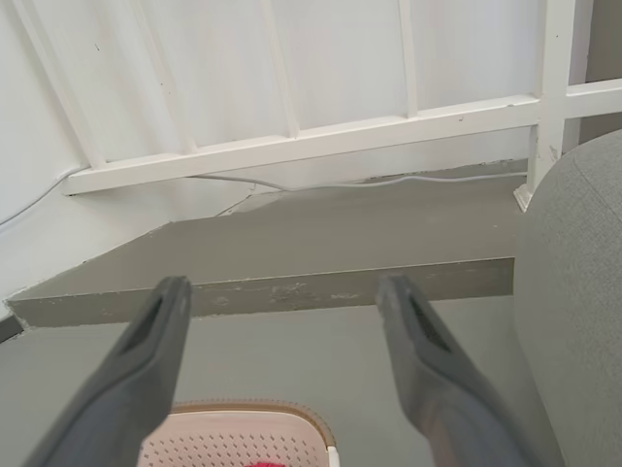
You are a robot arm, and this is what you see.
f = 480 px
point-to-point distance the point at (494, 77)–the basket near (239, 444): 82.3 cm
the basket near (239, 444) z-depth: 52.0 cm
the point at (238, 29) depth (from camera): 94.6 cm
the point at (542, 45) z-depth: 70.7 cm
